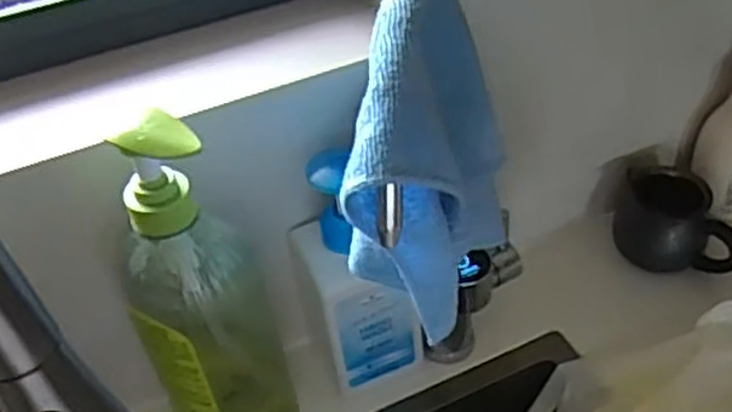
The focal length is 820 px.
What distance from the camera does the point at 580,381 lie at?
1.978 ft

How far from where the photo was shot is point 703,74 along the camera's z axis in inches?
26.95

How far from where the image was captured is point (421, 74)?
0.346 m

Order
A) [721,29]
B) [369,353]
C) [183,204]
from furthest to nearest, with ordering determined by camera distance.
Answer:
[721,29] → [369,353] → [183,204]

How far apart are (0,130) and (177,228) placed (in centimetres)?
17.4

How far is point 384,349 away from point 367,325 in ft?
0.107

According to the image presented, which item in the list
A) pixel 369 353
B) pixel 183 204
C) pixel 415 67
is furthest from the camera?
pixel 369 353

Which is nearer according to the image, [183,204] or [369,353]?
[183,204]

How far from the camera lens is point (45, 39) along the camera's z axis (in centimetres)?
54.8

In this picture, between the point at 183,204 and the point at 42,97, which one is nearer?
the point at 183,204

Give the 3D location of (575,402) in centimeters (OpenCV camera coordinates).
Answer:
(15.7, 14.7, 59.9)

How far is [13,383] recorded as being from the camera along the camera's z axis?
27.3 centimetres

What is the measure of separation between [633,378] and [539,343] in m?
0.080

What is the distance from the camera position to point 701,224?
2.144 feet

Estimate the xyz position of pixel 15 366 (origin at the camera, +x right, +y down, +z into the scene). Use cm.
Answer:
(-11.2, 5.2, 26.9)

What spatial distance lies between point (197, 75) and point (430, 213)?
28.9 cm

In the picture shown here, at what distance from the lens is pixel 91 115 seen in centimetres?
58.6

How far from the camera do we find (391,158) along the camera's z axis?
0.330m

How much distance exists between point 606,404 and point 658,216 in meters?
0.164

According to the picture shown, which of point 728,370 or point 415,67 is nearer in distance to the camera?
point 415,67

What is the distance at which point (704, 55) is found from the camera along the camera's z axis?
0.682 meters

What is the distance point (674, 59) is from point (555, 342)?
269mm

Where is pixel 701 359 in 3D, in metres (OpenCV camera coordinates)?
(0.249, 0.113, 0.587)
